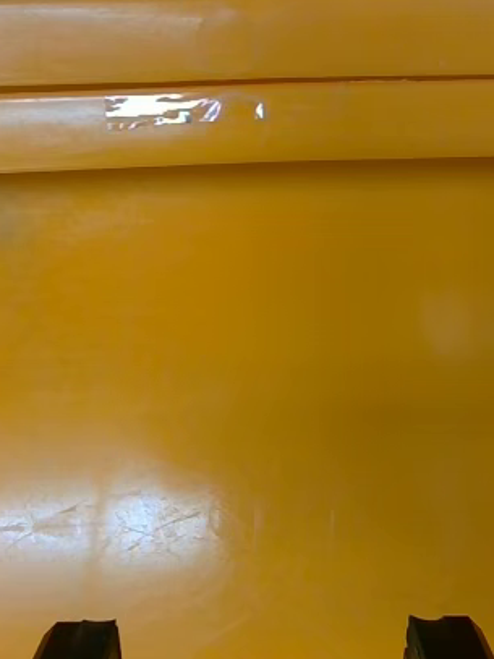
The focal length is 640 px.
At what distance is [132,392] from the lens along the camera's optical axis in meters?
0.22

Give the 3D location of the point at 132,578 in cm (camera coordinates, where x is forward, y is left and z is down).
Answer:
(25.0, 4.5, 9.8)

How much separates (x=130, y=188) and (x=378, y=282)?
0.275 feet

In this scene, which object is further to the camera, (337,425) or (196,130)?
(337,425)

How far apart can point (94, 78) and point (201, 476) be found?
15.1 centimetres

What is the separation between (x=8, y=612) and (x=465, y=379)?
200 millimetres

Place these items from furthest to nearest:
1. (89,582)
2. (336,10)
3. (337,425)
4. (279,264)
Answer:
1. (89,582)
2. (337,425)
3. (279,264)
4. (336,10)

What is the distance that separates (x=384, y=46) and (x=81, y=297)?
124 mm

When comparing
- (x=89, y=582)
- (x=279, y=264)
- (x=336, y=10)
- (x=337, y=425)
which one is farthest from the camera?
(x=89, y=582)

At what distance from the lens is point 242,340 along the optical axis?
21.4cm

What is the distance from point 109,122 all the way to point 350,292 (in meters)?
0.11

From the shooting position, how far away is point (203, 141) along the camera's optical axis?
128 mm

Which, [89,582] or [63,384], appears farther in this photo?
[89,582]

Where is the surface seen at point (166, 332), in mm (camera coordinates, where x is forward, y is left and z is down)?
(212, 27, 1)

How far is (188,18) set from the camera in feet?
0.39

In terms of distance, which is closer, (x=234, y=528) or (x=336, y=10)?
(x=336, y=10)

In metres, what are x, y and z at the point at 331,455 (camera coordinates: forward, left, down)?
(0.232, -0.031, 0.046)

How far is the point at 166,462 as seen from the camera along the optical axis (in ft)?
0.76

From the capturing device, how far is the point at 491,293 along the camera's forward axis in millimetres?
210

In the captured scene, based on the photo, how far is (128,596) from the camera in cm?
25.3

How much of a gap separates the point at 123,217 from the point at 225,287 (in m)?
0.04

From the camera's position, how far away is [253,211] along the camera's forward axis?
0.20 m

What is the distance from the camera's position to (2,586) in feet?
0.82
